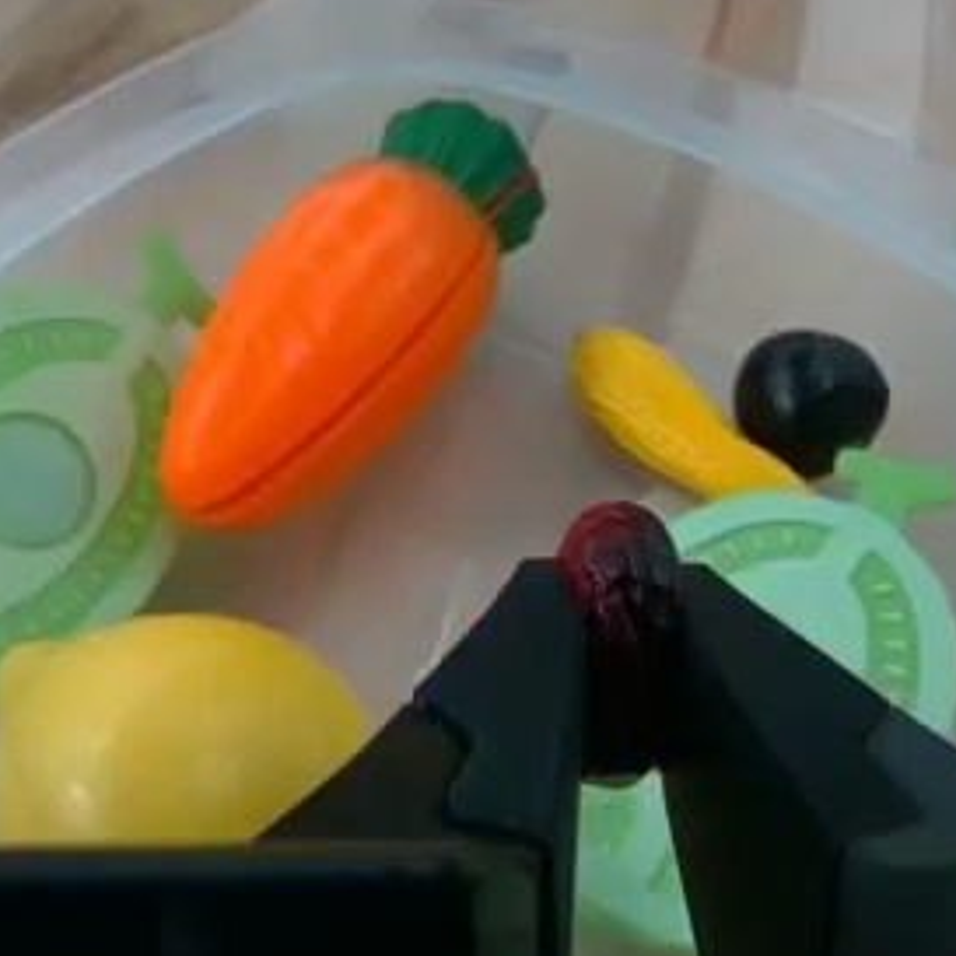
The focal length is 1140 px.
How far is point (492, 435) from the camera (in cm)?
22.4
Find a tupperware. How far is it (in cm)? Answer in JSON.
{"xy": [751, 222], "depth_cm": 27.3}
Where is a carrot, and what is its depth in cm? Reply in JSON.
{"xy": [351, 309], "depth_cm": 19.0}
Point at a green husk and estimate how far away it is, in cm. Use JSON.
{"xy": [446, 138], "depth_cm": 21.2}
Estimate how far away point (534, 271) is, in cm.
25.6
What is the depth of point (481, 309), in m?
0.208
